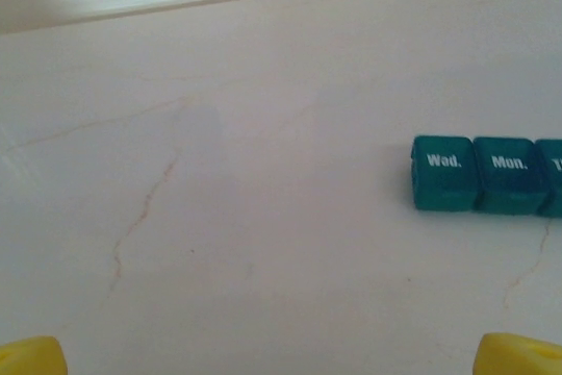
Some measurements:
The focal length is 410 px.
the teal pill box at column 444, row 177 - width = 1.2 inches
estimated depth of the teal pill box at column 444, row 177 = 7.7 inches
